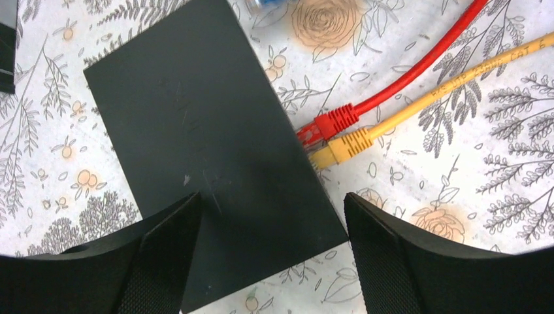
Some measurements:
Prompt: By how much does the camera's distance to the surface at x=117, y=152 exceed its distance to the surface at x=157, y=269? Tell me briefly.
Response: Approximately 72 millimeters.

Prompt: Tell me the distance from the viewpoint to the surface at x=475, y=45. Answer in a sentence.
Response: Its depth is about 154 millimeters.

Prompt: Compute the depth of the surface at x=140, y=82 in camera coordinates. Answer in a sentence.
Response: I'd estimate 164 millimeters.

